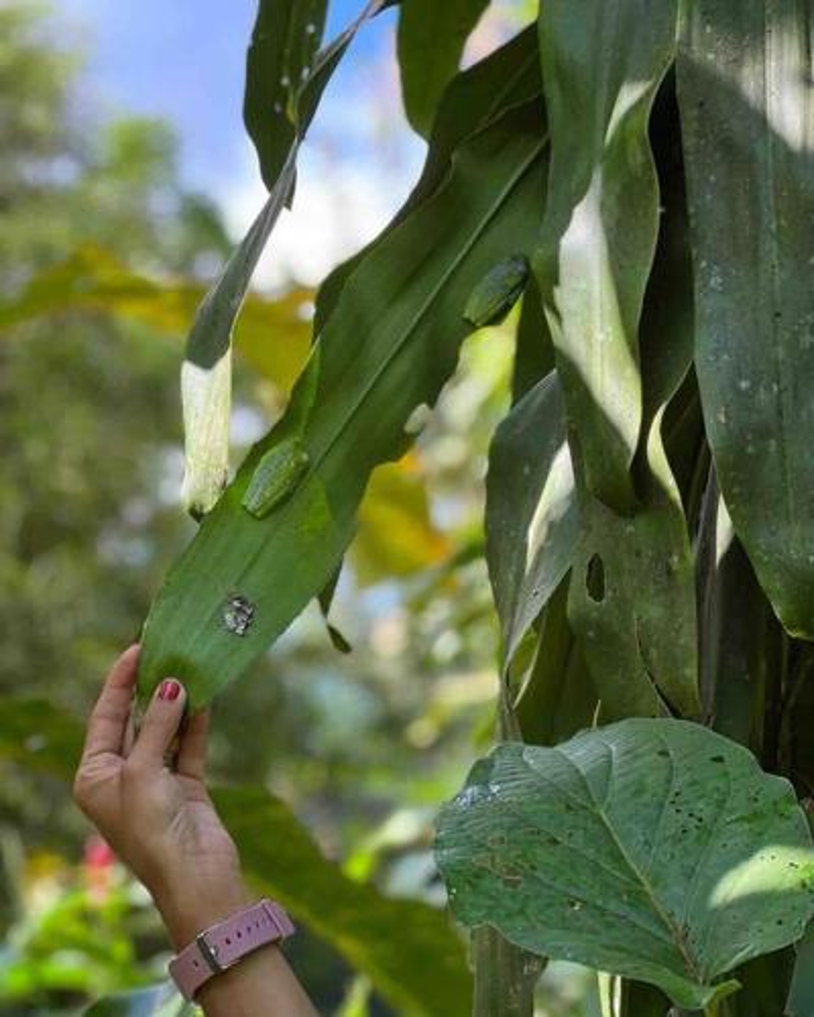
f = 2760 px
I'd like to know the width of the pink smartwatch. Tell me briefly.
I'd estimate 2 centimeters.
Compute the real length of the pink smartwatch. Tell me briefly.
Roughly 7 centimeters at its longest.
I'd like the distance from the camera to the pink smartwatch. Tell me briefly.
146 centimeters or so.
